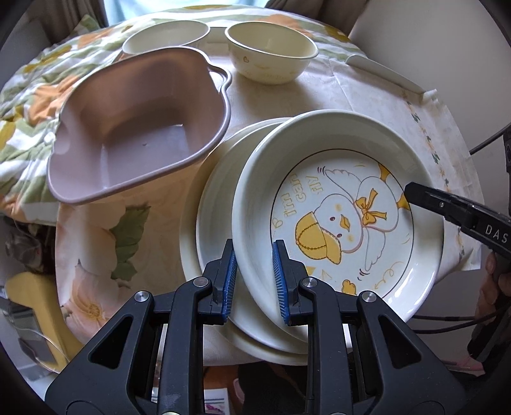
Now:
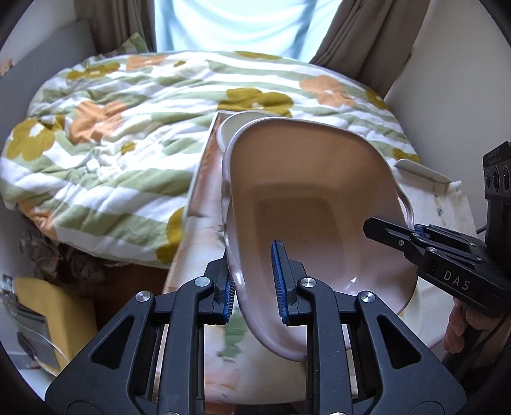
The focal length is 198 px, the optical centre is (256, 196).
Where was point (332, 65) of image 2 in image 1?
[288, 8]
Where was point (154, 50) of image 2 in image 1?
[106, 25]
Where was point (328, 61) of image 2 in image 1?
[282, 5]
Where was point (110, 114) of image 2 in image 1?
[63, 90]
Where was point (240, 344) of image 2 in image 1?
[134, 261]
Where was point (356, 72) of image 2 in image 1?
[316, 12]
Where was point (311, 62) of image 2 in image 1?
[266, 7]
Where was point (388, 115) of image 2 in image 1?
[351, 47]
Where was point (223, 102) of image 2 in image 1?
hidden
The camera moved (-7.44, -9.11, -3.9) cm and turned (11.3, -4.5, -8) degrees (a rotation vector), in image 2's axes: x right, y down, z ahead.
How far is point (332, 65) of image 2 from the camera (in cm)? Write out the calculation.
Match in image 1: (288, 8)
Lens distortion: too large to triangulate
Depth by eye ≈ 94.0 cm
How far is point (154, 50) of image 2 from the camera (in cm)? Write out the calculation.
Match in image 1: (106, 25)
Lens distortion: too large to triangulate
Depth by eye ≈ 91.2 cm
